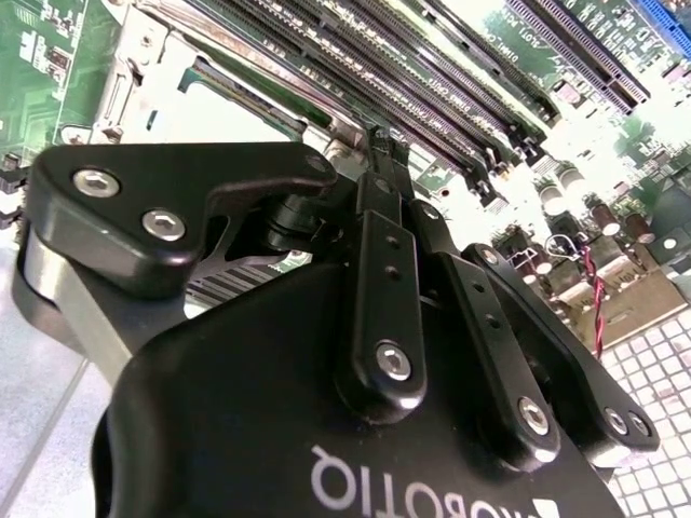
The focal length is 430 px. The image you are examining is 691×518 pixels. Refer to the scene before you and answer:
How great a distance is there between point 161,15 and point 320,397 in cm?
12.0

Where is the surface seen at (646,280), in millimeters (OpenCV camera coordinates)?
(121, 9, 169)

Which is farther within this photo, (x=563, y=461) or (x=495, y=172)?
(x=495, y=172)

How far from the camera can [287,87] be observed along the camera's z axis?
0.139m

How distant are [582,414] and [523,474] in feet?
0.094

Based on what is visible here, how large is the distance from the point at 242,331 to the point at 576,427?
0.248 feet

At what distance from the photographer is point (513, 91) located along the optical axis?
132 millimetres

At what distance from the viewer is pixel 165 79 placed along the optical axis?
134mm

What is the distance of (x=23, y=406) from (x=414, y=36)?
0.183 m

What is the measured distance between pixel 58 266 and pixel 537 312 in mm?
110

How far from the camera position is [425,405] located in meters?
0.076

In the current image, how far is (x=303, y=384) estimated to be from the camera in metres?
0.068

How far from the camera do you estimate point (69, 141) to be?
0.156 meters

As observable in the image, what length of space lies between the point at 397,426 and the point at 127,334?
47 mm

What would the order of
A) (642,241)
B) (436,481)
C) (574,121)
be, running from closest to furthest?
(436,481)
(574,121)
(642,241)

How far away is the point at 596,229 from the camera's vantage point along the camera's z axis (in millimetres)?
173

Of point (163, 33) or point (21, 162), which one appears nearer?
point (163, 33)

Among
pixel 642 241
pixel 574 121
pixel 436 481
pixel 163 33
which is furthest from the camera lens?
pixel 642 241

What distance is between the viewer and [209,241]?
0.328ft

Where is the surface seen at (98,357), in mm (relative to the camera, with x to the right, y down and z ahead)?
(-42, 17, 73)

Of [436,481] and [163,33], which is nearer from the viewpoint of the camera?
[436,481]

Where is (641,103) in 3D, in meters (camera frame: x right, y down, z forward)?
(0.092, -0.048, 0.130)

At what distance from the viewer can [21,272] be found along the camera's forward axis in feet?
0.267
